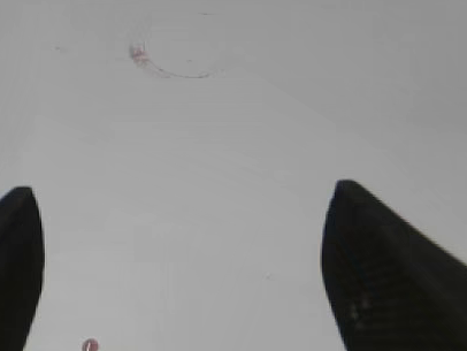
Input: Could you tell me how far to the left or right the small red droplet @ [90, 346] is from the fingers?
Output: left by 51 mm
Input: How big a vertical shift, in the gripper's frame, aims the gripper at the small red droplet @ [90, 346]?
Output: down by 174 mm
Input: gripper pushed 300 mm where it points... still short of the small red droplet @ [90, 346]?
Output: no
